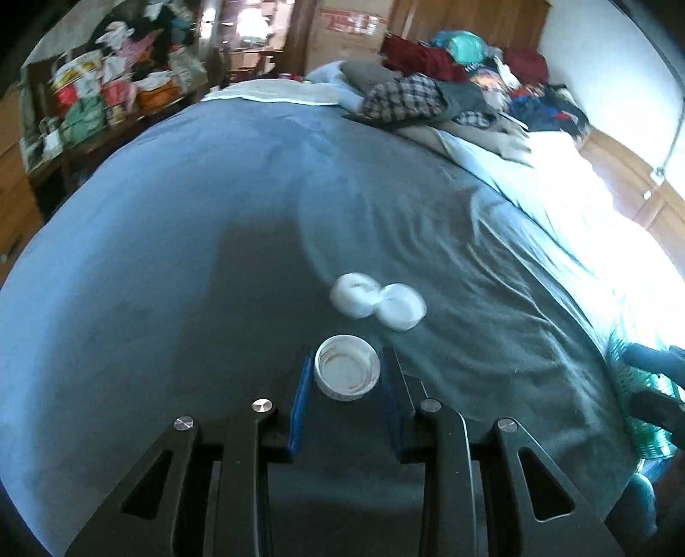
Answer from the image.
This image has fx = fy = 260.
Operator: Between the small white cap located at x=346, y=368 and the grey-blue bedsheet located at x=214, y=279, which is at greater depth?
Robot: That would be the grey-blue bedsheet.
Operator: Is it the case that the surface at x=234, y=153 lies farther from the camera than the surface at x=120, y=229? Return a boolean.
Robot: True
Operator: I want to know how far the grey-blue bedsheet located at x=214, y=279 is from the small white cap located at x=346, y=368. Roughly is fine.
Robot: Roughly 0.11 metres in a straight line.
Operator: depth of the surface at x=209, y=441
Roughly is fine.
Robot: Approximately 0.06 metres.
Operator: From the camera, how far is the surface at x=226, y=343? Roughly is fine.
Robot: Its depth is about 0.14 metres.
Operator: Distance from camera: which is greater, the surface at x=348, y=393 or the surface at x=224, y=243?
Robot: My answer is the surface at x=224, y=243.
